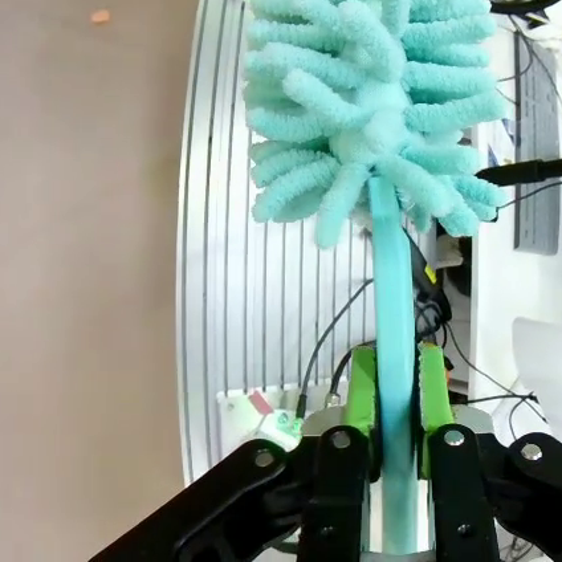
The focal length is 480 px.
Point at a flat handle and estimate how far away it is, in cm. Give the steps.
Pixel: (395, 324)
Opposite edges: (376, 366), (413, 364)
Apparent size = √((413 - 376)² + (366 - 364)²) = 37 px
Real size ≈ 1.1 cm
Depth = focal length · real size / apparent size = 480 · 1.1 / 37 = 14.3 cm
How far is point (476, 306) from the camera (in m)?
0.793
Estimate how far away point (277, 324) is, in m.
0.703
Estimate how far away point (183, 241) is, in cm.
61.3
